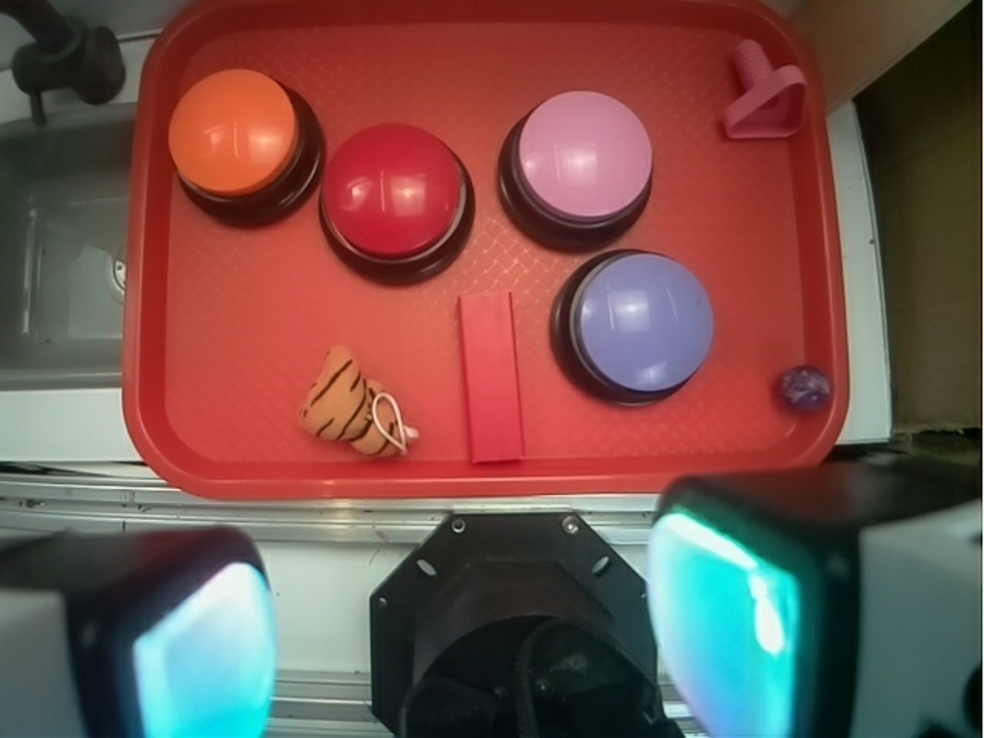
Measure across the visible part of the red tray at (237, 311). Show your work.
Real span: about 41.8 cm
Edge pixels: (129, 249), (838, 249)
Apparent span = 838 - 129 = 709 px
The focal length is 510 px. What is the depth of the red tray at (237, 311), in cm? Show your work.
Depth = focal length * real span / apparent span = 510 * 41.8 / 709 = 30.1 cm
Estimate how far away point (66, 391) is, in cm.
29.9
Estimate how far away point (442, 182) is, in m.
0.267
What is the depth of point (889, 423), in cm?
30.3
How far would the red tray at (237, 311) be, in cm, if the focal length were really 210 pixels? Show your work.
Depth = focal length * real span / apparent span = 210 * 41.8 / 709 = 12.4 cm
